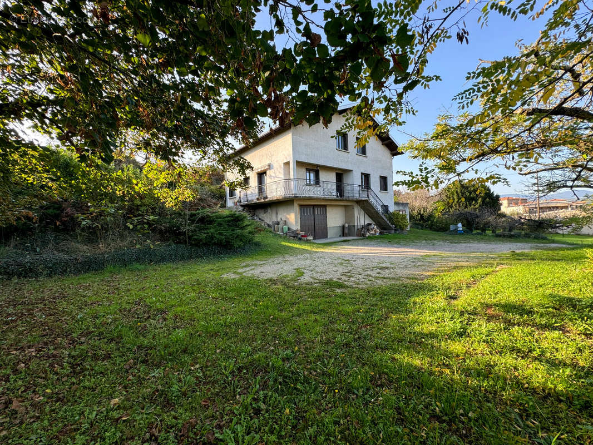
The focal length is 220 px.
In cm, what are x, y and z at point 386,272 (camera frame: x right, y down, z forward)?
(263, 145, 645)

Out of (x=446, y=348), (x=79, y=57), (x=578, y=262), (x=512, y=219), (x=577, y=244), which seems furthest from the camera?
(x=512, y=219)

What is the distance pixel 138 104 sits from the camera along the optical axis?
9.62 feet

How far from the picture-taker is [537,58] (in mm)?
2107

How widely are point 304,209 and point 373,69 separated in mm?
13947

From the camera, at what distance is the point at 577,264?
19.9 feet

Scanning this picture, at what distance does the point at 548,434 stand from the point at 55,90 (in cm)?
666

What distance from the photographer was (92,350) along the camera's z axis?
2.71 m

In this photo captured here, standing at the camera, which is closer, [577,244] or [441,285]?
[441,285]

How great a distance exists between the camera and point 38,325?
10.9ft

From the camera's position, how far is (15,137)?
3.31m

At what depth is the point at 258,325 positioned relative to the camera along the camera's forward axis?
10.9ft

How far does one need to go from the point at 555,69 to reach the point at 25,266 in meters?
10.9

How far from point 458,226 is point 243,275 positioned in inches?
790

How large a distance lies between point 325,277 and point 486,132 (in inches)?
174

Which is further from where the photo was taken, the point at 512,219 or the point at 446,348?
the point at 512,219

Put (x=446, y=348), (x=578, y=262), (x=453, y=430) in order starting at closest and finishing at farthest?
(x=453, y=430)
(x=446, y=348)
(x=578, y=262)

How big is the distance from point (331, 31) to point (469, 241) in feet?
55.1

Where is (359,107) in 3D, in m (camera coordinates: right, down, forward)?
(0.67, -1.24, 2.38)

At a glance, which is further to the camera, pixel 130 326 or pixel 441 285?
pixel 441 285

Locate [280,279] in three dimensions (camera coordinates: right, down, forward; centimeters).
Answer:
(-42, 151, 587)

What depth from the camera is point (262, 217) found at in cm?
1725

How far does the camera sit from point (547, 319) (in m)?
3.07
